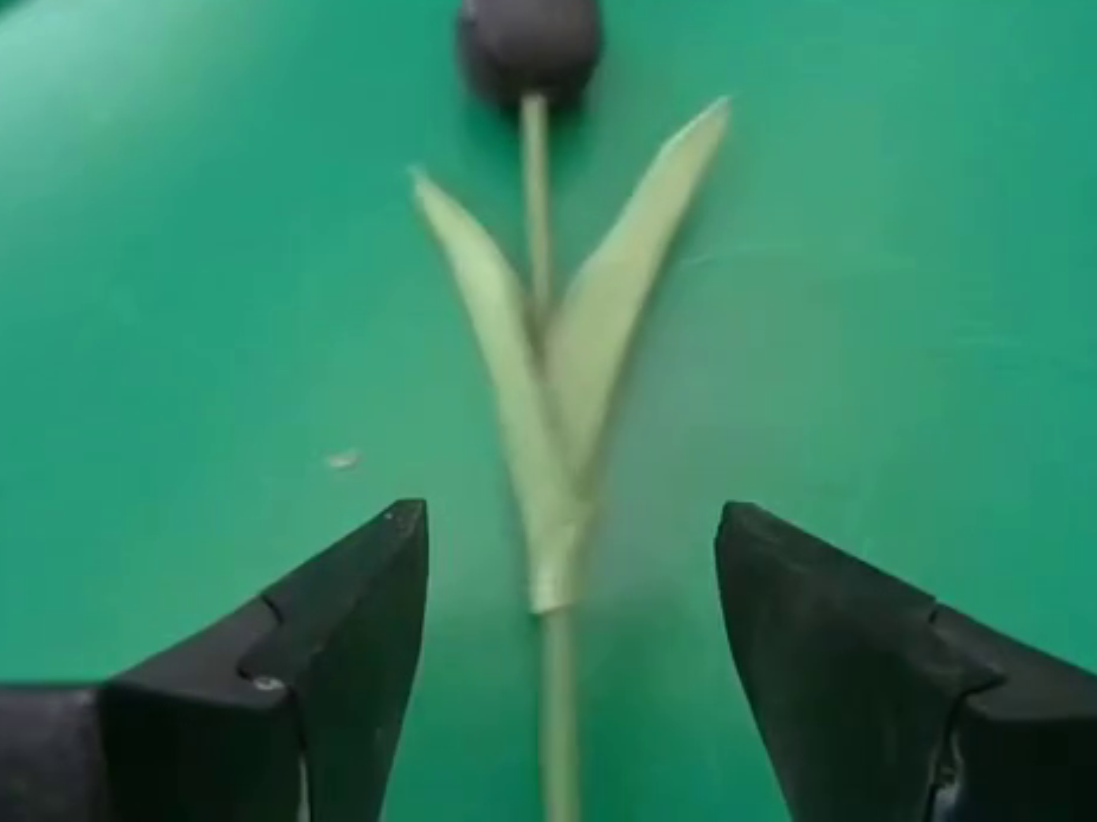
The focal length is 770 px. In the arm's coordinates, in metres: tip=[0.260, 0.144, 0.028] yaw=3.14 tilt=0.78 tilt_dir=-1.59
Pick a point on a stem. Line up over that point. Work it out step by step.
Stem: pixel (560, 711)
Going straight down, the gripper lands at: (559, 587)
Offset right in the image ~ 0.000 m
Offset up in the image ~ -0.021 m
Image right, in the arm's axes = (cos(yaw), sin(yaw)) = (cos(3.14), sin(3.14)) = (-1.000, 0.002)
Image up, in the arm's axes = (-sin(yaw), cos(yaw)) = (-0.002, -1.000)
Move = offset right * image right + offset up * image up = 0.000 * (-1.000, 0.002) + (-0.021) * (-0.002, -1.000) = (0.000, 0.021) m
Target = tip + move = (0.260, 0.144) + (0.000, 0.021) = (0.260, 0.165) m
Length of the move = sqrt(0.000**2 + 0.021**2) = 0.021 m
Lined up to begin with (within 0.02 m)? 0.021 >= 0.02, so no
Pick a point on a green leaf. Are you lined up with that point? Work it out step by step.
Green leaf: pixel (591, 332)
Going straight down, the gripper lands at: (559, 587)
Offset right in the image ~ 0.007 m
Offset up in the image ~ 0.049 m
Image right, in the arm's axes = (cos(yaw), sin(yaw)) = (cos(3.14), sin(3.14)) = (-1.000, 0.002)
Image up, in the arm's axes = (-sin(yaw), cos(yaw)) = (-0.002, -1.000)
Move = offset right * image right + offset up * image up = 0.007 * (-1.000, 0.002) + 0.049 * (-0.002, -1.000) = (-0.007, -0.049) m
Target = tip + move = (0.260, 0.144) + (-0.007, -0.049) = (0.253, 0.095) m
Length of the move = sqrt((-0.007)**2 + (-0.049)**2) = 0.049 m
Lined up (within 0.02 m)? 0.049 >= 0.02, so no
